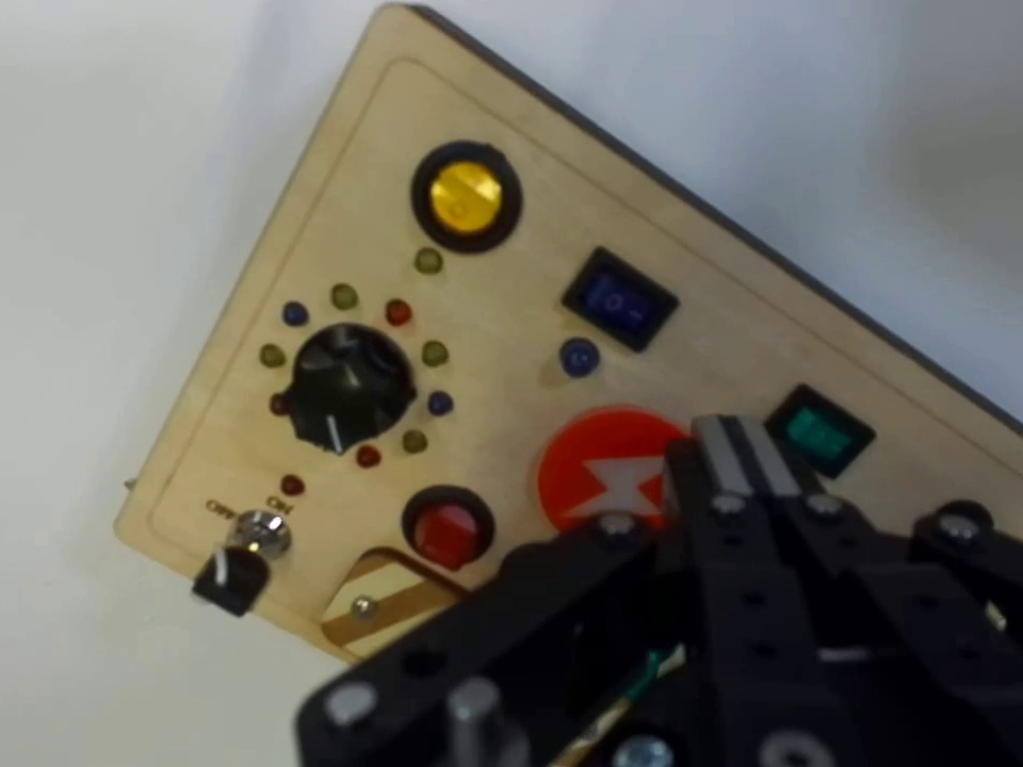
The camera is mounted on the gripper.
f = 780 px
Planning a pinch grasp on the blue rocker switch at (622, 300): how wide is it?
0.015 m
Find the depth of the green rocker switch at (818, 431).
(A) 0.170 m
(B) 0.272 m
(A) 0.170 m
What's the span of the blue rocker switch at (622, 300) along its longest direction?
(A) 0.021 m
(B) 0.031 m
(A) 0.021 m
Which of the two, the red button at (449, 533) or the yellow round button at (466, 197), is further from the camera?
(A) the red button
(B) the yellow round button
(A) the red button
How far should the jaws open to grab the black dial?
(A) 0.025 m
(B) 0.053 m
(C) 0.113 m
(A) 0.025 m
